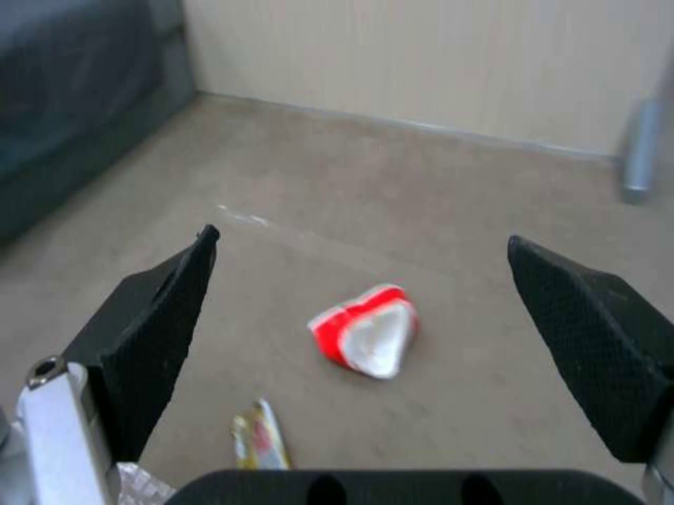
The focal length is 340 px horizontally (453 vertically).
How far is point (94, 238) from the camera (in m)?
0.751
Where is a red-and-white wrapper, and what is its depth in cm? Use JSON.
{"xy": [364, 334], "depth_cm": 48.9}
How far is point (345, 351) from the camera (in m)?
0.485
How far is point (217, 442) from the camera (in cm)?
45.5
